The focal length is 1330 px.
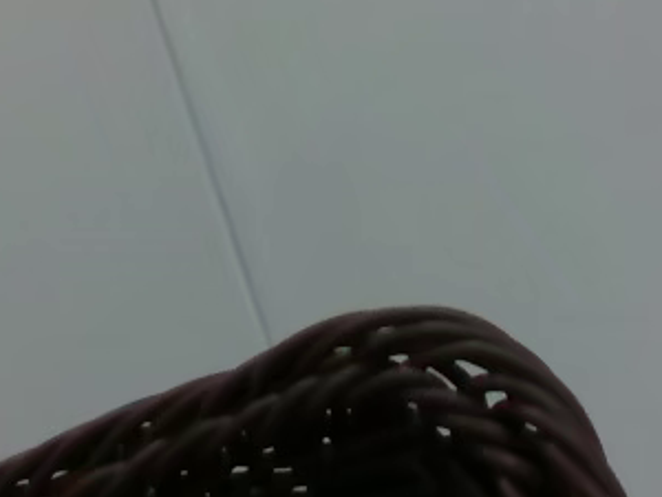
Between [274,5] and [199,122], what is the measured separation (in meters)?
0.09

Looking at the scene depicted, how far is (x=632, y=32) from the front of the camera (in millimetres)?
555

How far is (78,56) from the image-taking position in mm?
890

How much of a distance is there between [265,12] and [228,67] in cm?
4.4

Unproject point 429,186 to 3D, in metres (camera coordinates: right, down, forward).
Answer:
(0.048, -0.030, 0.646)

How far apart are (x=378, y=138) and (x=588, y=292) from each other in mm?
152

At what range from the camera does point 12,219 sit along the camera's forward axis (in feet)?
3.14

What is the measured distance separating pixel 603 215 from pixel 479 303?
3.21 inches

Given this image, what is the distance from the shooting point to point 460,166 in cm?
63.0

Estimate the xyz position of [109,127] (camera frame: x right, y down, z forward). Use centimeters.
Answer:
(-14.2, -7.8, 86.1)

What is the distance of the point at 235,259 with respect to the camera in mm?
761

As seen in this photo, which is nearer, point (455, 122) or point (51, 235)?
point (455, 122)

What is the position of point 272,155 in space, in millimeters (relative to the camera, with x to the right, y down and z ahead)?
(-32, -51, 737)

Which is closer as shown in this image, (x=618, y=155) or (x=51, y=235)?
(x=618, y=155)

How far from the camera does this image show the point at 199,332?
2.576 ft

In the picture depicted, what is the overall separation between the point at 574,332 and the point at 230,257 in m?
0.25

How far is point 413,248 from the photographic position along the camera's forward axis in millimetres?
654

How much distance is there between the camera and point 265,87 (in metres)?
0.74

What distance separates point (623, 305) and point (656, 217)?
4.0cm

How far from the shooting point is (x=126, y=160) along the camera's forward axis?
0.85 m
